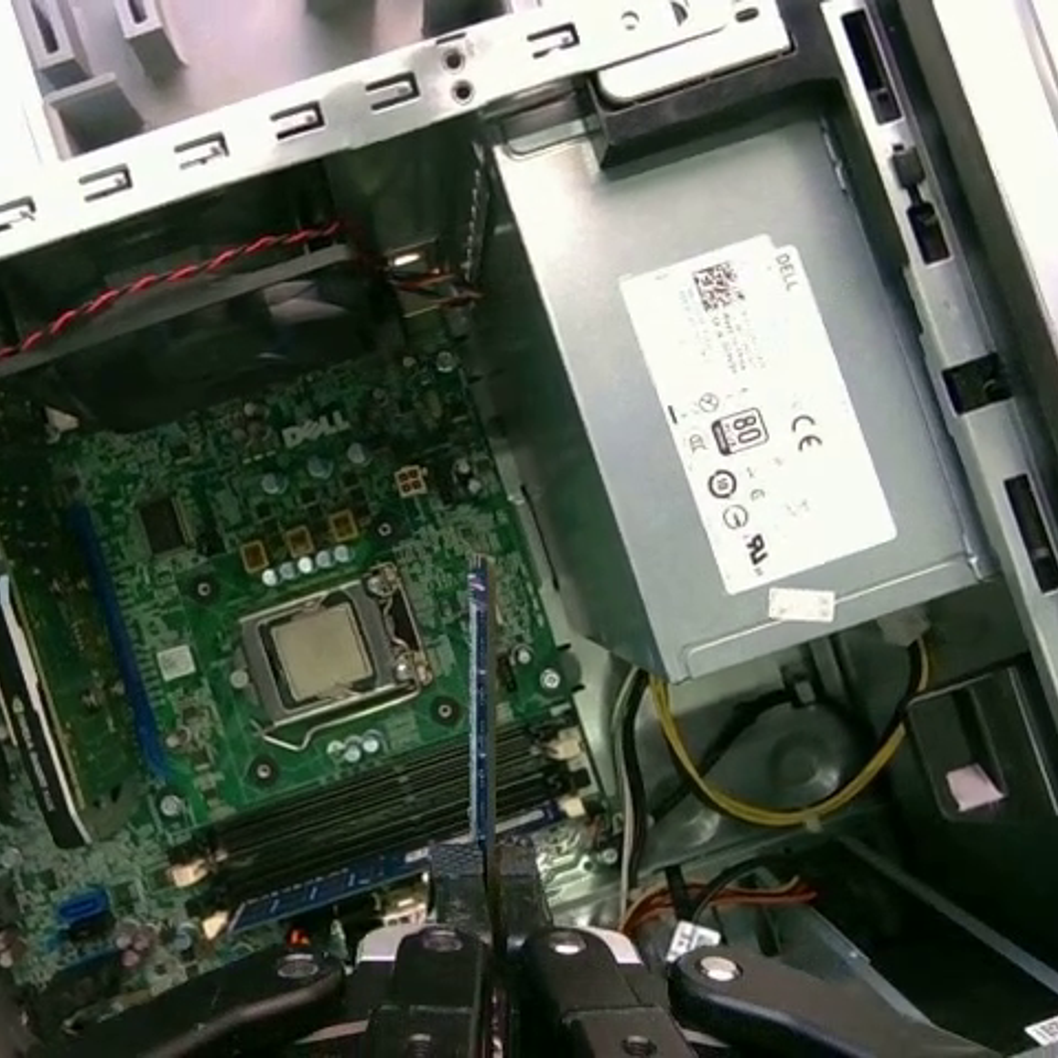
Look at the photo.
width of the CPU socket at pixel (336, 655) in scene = 6.7cm
